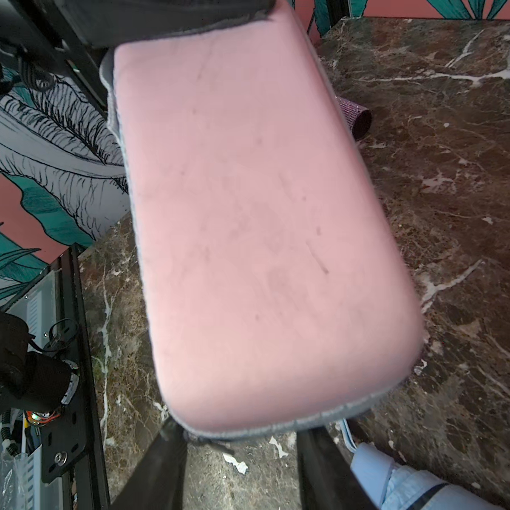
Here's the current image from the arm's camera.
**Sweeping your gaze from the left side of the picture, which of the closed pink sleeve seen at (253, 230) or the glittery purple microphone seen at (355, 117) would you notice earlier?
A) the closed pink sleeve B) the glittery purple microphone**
A) the closed pink sleeve

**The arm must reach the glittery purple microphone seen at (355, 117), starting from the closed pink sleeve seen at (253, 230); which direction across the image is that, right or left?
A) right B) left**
A) right

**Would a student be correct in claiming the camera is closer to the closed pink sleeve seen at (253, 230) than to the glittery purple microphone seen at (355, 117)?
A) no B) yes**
B) yes

